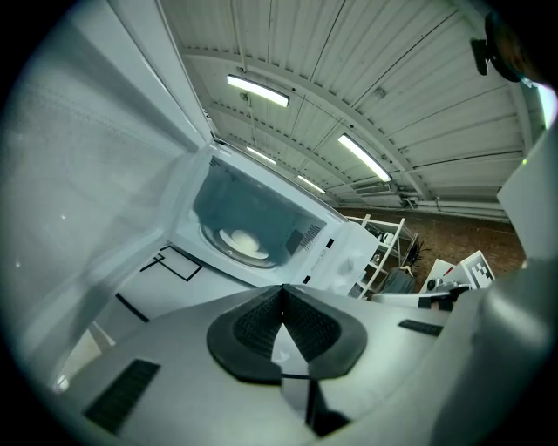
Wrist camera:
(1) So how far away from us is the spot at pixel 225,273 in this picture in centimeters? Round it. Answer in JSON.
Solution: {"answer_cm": 29}
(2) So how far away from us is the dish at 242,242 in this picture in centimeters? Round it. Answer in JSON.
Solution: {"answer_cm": 34}
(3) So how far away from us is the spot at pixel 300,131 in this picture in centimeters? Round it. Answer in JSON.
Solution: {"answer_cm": 272}
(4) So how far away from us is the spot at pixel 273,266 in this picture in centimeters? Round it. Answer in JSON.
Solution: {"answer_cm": 34}
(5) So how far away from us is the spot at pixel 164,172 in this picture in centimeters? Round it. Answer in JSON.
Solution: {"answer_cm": 13}
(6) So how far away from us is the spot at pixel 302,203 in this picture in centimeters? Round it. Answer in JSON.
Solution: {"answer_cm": 26}
